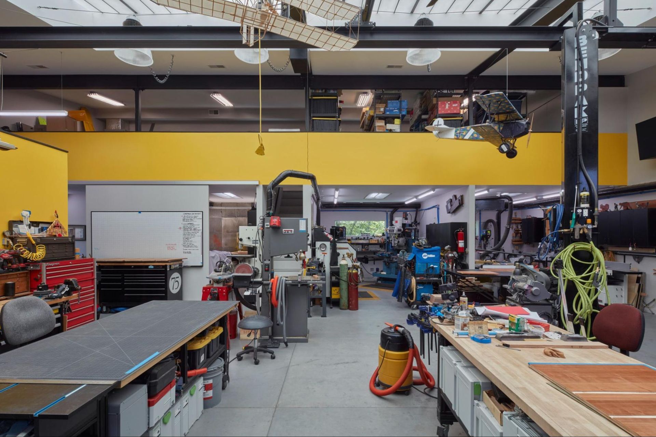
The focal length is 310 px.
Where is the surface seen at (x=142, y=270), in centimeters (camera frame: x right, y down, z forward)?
(-330, 92, 559)

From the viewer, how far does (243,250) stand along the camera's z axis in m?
7.63

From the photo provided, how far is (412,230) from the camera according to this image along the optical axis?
33.3 ft

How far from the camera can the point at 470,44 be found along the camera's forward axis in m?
4.15

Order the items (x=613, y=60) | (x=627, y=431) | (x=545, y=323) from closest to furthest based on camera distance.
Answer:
1. (x=627, y=431)
2. (x=545, y=323)
3. (x=613, y=60)

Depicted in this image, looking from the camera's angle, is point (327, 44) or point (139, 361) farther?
point (327, 44)

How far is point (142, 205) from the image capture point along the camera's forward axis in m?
5.96

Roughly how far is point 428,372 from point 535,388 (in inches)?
71.1

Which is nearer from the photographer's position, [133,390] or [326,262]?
[133,390]

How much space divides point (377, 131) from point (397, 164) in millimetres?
802

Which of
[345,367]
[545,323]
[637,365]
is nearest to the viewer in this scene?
[637,365]

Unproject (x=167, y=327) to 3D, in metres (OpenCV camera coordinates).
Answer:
(-1.20, 0.82, 2.36)

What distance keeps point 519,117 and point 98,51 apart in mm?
6867

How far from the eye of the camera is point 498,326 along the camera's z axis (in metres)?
2.42

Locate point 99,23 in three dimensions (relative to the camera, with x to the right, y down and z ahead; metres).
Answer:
(-3.41, -2.93, 4.71)

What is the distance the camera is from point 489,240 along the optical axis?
10.8m

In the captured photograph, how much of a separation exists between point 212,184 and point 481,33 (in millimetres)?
5042

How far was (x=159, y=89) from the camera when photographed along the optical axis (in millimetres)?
6750

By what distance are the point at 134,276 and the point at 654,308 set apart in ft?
30.6

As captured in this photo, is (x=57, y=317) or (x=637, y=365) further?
(x=57, y=317)

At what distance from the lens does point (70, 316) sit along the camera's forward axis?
4129mm

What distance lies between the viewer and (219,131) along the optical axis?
631 centimetres

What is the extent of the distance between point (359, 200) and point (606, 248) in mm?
6792
